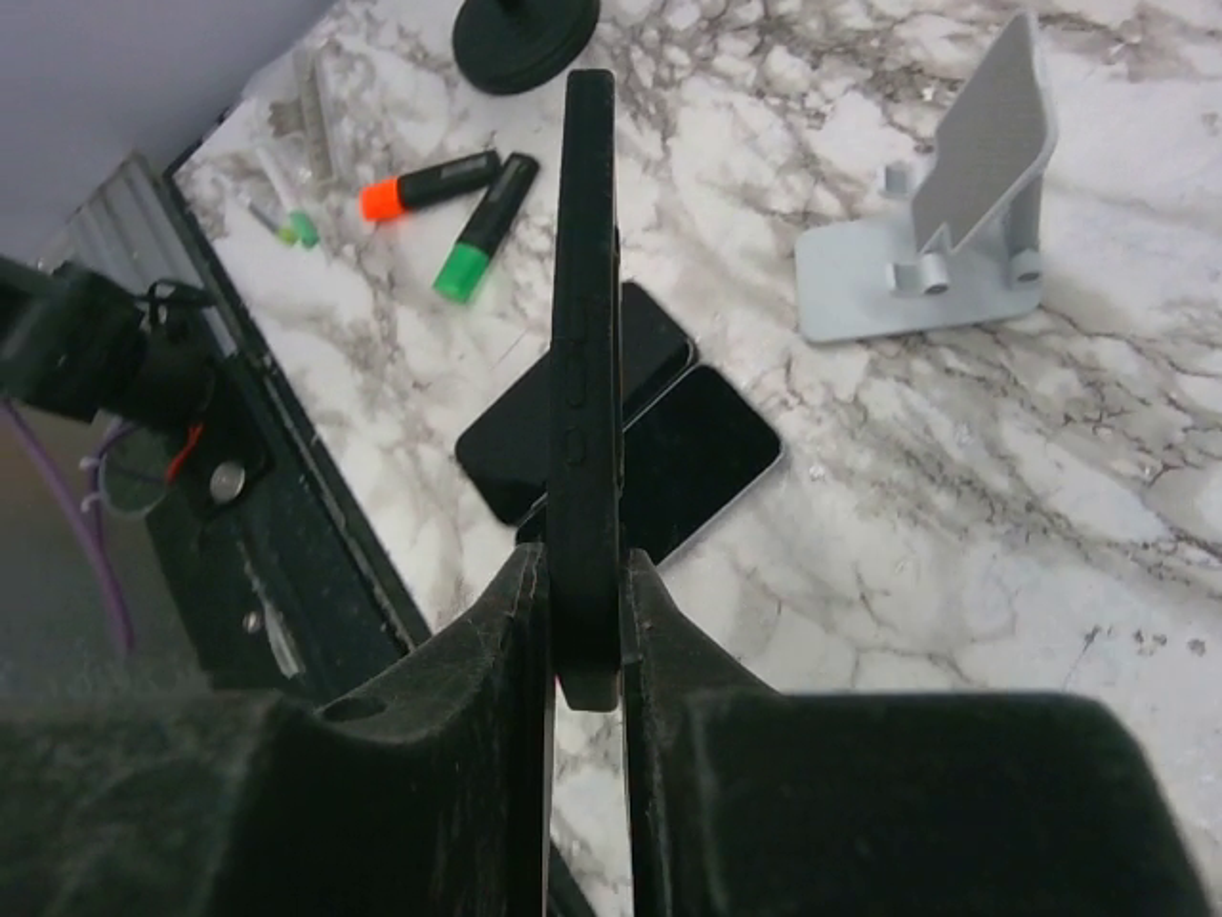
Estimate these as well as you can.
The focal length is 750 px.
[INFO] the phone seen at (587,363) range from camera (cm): 14.2
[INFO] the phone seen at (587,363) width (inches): 0.5
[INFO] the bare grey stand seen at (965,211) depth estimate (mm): 291
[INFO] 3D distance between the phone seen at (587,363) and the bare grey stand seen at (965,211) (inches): 8.7
